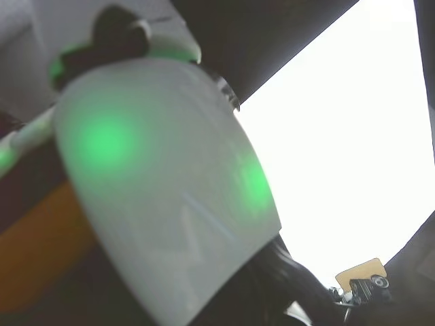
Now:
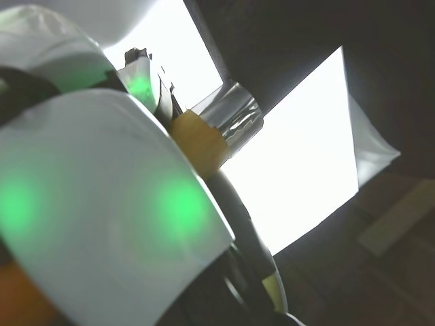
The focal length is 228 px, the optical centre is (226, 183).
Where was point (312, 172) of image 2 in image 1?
[396, 182]
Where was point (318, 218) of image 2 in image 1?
[403, 237]
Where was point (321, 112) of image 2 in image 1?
[404, 113]
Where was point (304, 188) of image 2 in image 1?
[388, 201]
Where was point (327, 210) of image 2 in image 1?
[411, 227]
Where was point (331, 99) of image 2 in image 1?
[412, 98]
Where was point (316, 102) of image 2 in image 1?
[398, 103]
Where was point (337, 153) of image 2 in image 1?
[419, 158]
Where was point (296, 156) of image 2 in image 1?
[381, 164]
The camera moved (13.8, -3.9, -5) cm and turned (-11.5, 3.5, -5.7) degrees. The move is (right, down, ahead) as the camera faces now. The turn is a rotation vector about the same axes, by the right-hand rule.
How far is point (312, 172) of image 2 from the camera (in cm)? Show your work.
In image 1: (396, 182)
Lens distortion: too large to triangulate
Estimated depth ≈ 55.1 cm
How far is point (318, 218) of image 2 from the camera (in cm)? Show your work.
In image 1: (403, 237)
Lens distortion: too large to triangulate
Estimated depth ≈ 66.2 cm
